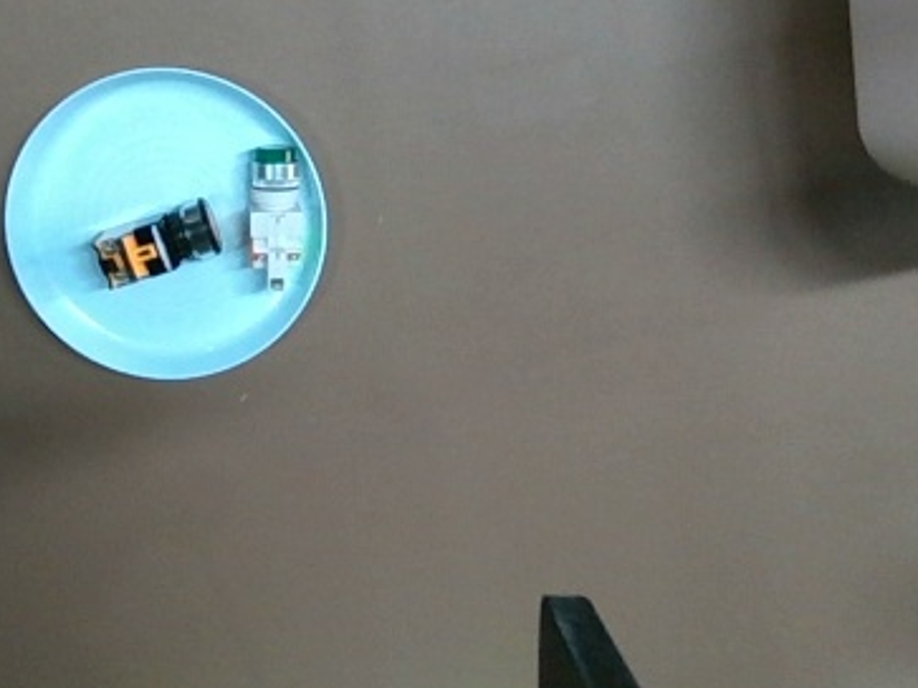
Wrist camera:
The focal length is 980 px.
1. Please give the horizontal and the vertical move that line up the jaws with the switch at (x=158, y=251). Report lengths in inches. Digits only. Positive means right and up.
(-3, 1)
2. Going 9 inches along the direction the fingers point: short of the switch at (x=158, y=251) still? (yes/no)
yes
